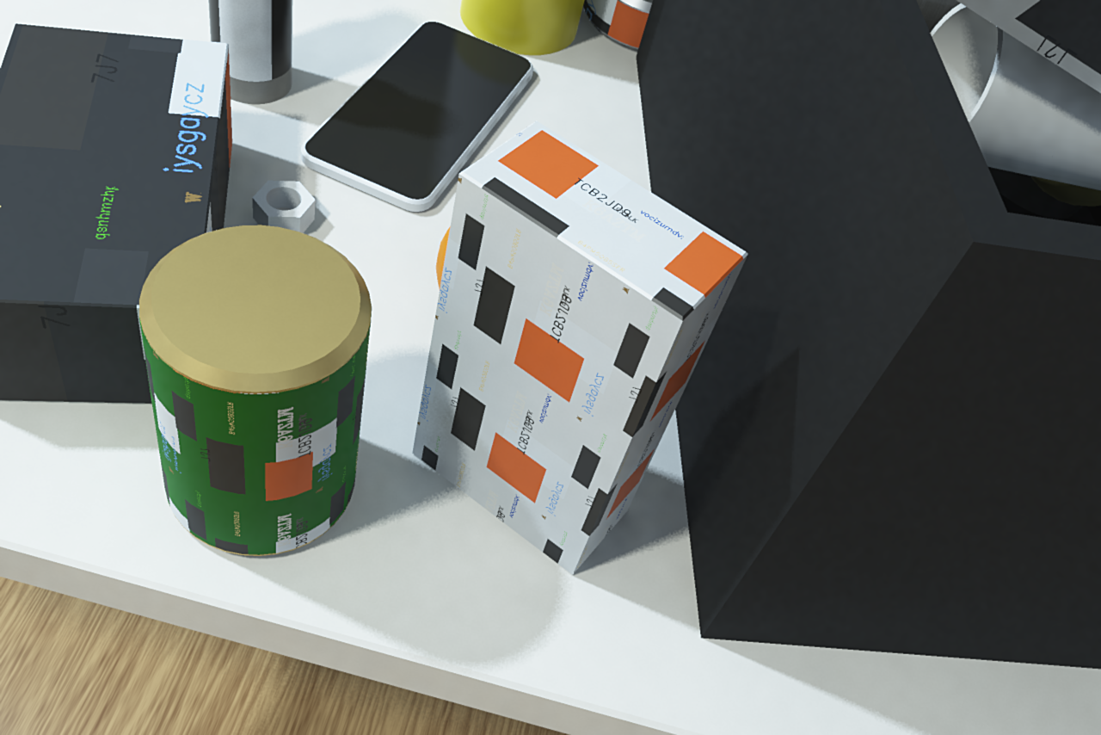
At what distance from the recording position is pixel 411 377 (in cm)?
47.7

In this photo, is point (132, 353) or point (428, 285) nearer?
point (132, 353)

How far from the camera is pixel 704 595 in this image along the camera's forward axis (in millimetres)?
423

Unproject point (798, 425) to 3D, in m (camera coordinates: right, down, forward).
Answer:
(0.082, 0.019, 0.350)

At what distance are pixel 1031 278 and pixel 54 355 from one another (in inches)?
13.63

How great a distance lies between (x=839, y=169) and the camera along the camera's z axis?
0.341m

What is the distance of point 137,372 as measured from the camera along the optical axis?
0.424 metres

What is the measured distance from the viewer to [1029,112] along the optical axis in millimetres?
444

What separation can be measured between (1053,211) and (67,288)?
0.512 metres

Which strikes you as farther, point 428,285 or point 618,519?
point 428,285

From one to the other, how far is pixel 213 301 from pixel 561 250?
0.114 metres

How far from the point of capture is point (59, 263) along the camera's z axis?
0.401 m

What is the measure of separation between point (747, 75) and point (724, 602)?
21.8 cm

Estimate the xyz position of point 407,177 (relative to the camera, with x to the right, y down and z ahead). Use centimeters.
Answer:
(-7.4, -9.9, 55.0)

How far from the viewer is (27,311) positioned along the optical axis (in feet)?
1.281

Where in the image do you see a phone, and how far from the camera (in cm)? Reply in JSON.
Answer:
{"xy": [418, 116], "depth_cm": 58.3}

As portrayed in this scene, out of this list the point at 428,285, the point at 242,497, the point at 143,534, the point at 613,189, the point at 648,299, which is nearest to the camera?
the point at 648,299

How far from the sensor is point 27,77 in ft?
1.521
